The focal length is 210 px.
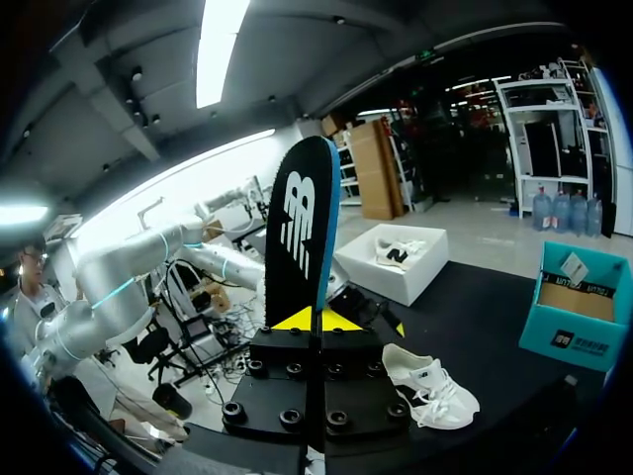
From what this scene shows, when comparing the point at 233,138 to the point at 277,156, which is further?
the point at 277,156

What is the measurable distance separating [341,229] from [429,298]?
3.475 meters

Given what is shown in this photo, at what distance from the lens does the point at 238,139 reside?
431.6 cm

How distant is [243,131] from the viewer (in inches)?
170.54

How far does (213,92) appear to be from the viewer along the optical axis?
64.64 inches

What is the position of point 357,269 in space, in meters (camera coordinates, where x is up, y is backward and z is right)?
(-0.143, -0.808, 0.156)

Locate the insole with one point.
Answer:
(302, 237)

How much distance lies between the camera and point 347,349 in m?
0.072

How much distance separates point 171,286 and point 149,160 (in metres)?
3.658

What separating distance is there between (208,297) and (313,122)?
15.805ft

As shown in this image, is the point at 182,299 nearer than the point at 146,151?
Yes

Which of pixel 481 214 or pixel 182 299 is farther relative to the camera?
pixel 481 214

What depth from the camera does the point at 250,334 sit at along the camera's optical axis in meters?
1.798

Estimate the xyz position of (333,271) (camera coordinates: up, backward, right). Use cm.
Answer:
(-8.1, -43.5, 3.3)

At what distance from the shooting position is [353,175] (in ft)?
15.817

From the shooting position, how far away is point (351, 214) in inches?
185.98

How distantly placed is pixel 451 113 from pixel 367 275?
4.013 m

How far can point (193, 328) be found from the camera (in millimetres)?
1574
